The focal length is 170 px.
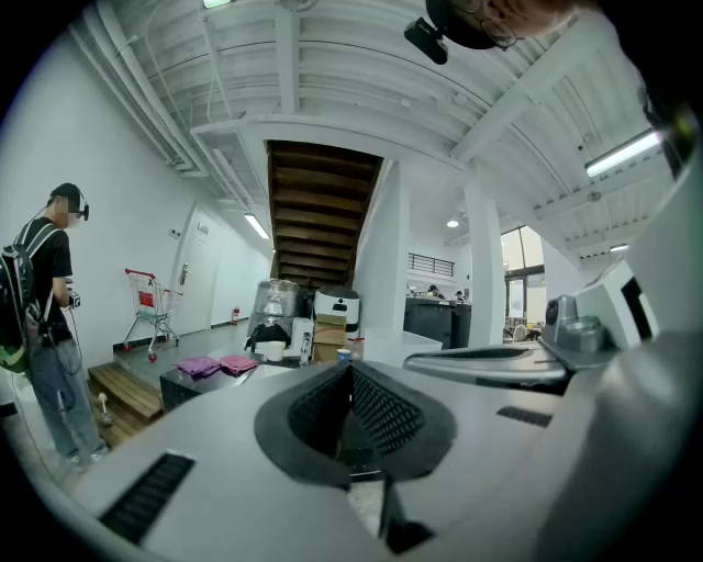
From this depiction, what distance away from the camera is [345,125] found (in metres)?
1.118

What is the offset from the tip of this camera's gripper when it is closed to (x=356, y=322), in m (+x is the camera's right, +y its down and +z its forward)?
(0.064, 0.449, 1.781)

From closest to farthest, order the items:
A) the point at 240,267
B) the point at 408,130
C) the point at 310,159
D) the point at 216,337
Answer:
the point at 408,130 < the point at 310,159 < the point at 216,337 < the point at 240,267

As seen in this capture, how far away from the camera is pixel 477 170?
4.480ft

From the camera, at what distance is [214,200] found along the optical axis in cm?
222.5

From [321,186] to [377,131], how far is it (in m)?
0.898

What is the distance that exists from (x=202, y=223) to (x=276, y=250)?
139.6 centimetres

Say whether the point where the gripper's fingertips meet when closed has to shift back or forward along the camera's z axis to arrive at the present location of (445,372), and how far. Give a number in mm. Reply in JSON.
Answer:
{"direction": "back", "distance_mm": 26}

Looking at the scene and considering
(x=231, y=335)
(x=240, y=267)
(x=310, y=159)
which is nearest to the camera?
(x=310, y=159)

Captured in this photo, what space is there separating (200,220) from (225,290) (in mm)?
1654

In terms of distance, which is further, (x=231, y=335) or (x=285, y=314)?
(x=231, y=335)

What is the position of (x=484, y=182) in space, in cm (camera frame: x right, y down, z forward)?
(147.0, -105.6, 135.8)

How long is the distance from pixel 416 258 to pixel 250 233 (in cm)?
622.0

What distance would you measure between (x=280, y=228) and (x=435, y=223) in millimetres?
6390

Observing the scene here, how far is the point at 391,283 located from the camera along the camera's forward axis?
1356 mm

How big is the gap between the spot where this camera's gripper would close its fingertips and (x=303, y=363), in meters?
0.868

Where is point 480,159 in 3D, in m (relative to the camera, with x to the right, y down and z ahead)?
(1.471, -1.353, 1.334)

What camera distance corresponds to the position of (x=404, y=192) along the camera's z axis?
4.552 feet

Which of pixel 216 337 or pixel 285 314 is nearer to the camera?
pixel 285 314

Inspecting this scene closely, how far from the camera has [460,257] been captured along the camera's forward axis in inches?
274.19

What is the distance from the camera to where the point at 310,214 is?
2127 mm

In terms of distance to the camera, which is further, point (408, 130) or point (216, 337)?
point (216, 337)

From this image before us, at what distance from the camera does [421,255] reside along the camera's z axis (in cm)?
695.9

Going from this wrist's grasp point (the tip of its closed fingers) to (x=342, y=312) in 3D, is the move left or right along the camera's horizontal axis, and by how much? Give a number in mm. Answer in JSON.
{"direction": "left", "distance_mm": 99}

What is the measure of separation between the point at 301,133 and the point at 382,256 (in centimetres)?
143.2

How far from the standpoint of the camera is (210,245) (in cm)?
243.1

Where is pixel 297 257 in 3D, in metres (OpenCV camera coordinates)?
(-0.896, -0.368, 2.710)
